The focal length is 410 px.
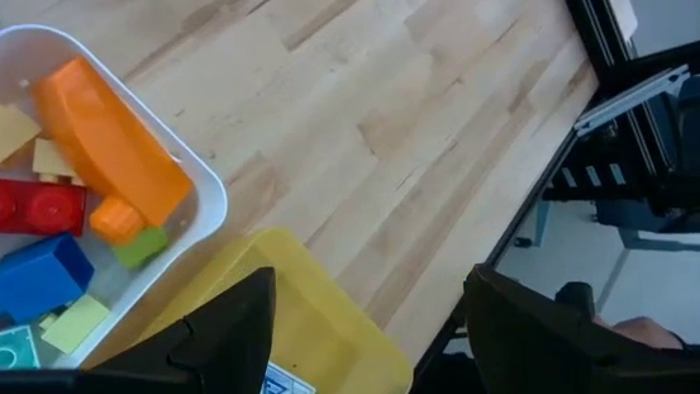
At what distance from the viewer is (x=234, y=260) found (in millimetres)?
256

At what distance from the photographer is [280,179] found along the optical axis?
347 mm

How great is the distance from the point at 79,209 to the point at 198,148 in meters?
0.099

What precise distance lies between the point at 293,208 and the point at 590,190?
0.659m

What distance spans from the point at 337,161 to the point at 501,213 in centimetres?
24.5

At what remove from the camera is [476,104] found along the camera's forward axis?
19.39 inches

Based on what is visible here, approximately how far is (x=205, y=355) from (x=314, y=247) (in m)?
0.304

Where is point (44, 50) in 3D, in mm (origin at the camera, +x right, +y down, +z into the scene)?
(-154, -74, 201)

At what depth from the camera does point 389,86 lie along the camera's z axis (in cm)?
41.9

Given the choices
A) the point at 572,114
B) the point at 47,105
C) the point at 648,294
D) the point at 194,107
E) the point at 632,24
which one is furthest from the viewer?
the point at 648,294

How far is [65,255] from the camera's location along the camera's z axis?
0.220m

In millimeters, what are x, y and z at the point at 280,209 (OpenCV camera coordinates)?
(-59, 11, 346)

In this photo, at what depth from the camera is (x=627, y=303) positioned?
244.2cm

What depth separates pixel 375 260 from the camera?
0.401 meters

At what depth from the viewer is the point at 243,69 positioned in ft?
1.091

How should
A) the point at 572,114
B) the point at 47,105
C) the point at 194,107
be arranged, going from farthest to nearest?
1. the point at 572,114
2. the point at 194,107
3. the point at 47,105

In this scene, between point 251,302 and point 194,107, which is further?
point 194,107

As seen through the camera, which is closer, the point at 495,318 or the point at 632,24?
the point at 495,318

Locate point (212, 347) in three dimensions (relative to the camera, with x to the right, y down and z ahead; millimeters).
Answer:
(-22, 24, 63)

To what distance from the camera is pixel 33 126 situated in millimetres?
221

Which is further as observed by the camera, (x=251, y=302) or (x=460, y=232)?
(x=460, y=232)

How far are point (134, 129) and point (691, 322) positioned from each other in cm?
365.0

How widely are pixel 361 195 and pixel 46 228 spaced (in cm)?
25.2
